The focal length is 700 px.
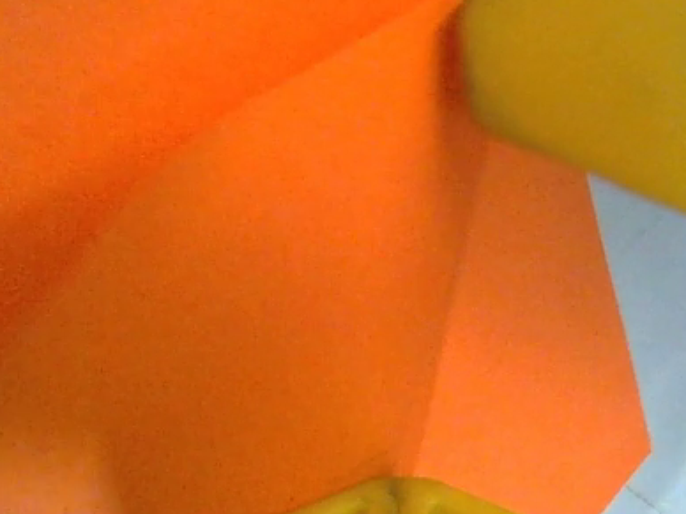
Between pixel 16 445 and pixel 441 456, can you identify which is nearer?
pixel 16 445

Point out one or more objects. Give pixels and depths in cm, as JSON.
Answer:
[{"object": "paper", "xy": [227, 223], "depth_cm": 7.5}]

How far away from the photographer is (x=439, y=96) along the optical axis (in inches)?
3.50

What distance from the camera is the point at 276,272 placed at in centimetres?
7.9

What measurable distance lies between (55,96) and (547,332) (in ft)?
0.259

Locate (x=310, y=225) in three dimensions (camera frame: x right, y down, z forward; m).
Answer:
(-0.004, -0.004, 0.081)

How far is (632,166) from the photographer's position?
0.059 meters

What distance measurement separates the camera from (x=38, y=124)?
6.3 cm

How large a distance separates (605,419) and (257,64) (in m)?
0.090

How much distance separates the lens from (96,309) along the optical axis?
0.224 feet

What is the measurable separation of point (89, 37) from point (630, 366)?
106 millimetres

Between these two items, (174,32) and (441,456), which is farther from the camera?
(441,456)

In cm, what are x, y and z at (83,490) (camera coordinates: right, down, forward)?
(-2.6, 2.3, 7.0)

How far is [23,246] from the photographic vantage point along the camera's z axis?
6.4 centimetres

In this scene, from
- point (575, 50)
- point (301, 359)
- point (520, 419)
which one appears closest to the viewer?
point (575, 50)

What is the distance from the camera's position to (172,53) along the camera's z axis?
6.9cm

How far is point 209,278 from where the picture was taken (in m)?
0.075
